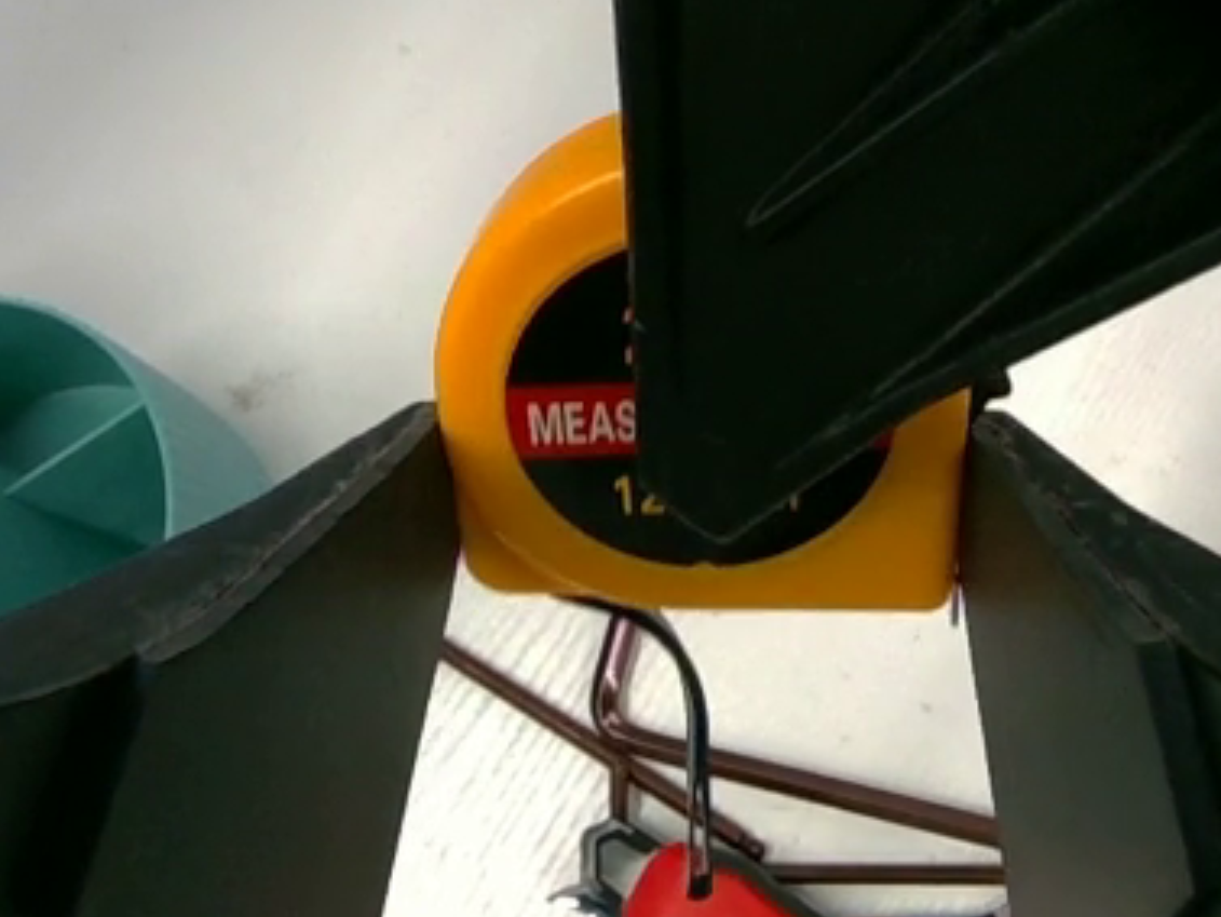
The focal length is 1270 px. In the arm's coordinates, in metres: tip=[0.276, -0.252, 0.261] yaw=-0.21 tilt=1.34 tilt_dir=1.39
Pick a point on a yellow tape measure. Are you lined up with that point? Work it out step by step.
Yellow tape measure: at (529, 361)
Where the gripper would land if lowered vertically: (704, 436)
Offset right in the picture ≈ -0.014 m
Offset up in the picture ≈ 0.000 m
Picture right, in the arm's axes = (cos(yaw), sin(yaw)) = (cos(-0.21), sin(-0.21)) = (0.978, -0.208)
Picture up, in the arm's axes = (-sin(yaw), cos(yaw)) = (0.208, 0.978)
Move = offset right × picture right + offset up × picture up = -0.014 × (0.978, -0.208) + 0.000 × (0.208, 0.978) = (-0.014, 0.003) m
New position = tip + move = (0.276, -0.252) + (-0.014, 0.003) = (0.262, -0.249) m
Length of the move = √((-0.014)² + 0.003²) = 0.014 m
Lined up (within 0.02 m)? 0.014 < 0.02, so yes
